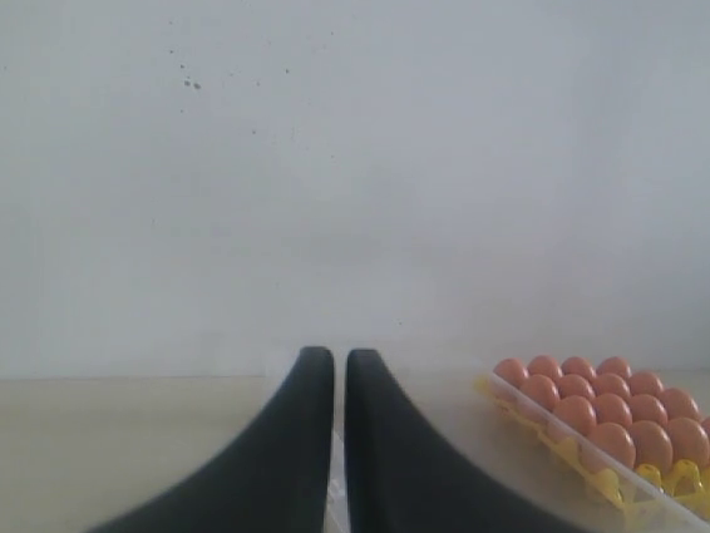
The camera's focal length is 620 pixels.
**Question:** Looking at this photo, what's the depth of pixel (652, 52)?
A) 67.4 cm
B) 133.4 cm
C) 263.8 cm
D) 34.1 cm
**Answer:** A

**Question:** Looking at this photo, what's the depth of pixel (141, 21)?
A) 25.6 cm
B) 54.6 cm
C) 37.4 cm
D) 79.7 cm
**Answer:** B

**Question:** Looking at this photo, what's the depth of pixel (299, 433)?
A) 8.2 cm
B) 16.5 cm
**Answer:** A

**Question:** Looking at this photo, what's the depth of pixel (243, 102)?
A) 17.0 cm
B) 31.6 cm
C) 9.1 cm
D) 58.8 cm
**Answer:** D

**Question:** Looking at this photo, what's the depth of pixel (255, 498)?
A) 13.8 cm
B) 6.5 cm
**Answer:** B

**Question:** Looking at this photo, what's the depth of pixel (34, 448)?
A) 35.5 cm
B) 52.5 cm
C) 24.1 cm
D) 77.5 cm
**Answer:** B

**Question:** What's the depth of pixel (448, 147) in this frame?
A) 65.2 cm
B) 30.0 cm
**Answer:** A

